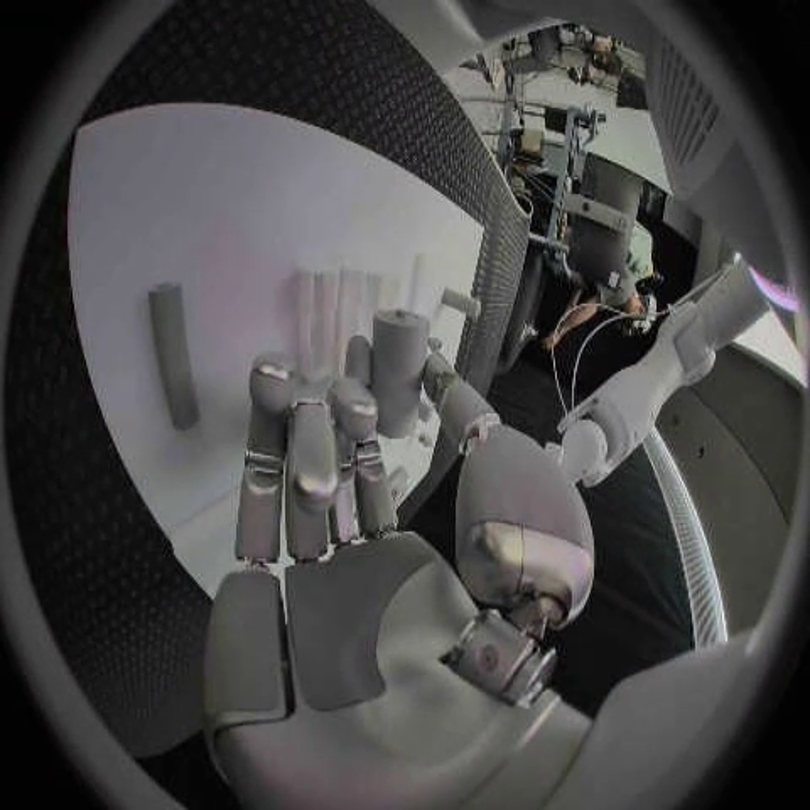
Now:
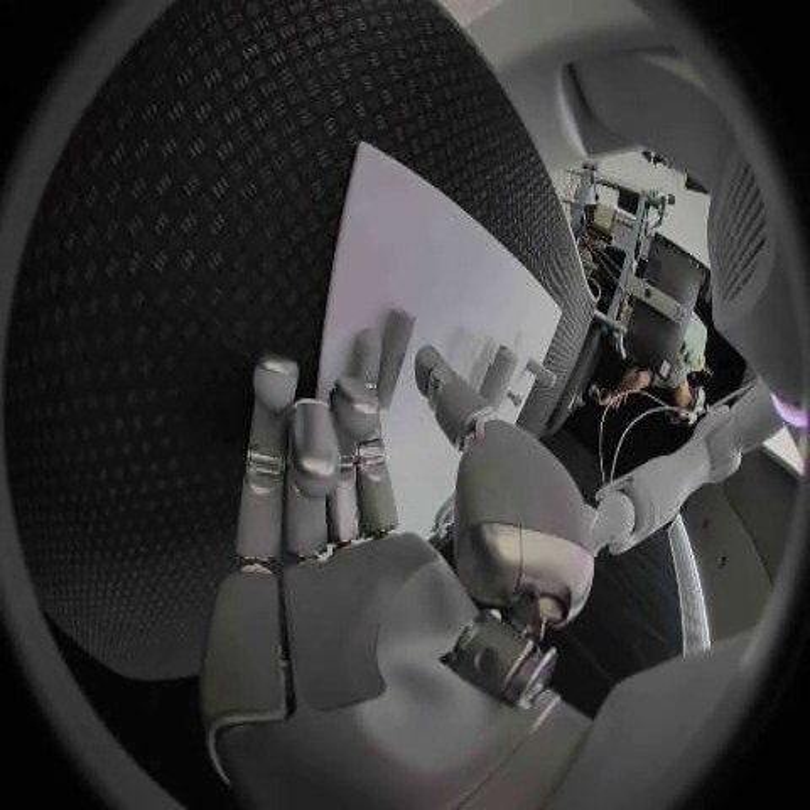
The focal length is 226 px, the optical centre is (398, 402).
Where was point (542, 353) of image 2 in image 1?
[470, 283]
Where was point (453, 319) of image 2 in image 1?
[281, 263]
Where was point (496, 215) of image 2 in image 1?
[329, 103]
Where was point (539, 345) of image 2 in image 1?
[460, 273]
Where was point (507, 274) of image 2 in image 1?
[372, 181]
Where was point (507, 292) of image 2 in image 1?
[380, 207]
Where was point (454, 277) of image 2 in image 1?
[263, 204]
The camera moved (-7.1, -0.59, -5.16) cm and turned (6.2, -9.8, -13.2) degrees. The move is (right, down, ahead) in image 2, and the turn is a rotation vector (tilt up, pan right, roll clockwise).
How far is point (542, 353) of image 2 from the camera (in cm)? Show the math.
Match in image 1: (470, 283)
Lens distortion: too large to triangulate
Depth by eye ≈ 33.8 cm
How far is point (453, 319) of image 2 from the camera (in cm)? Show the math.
Match in image 1: (281, 263)
Lens distortion: too large to triangulate
Depth by eye ≈ 16.6 cm
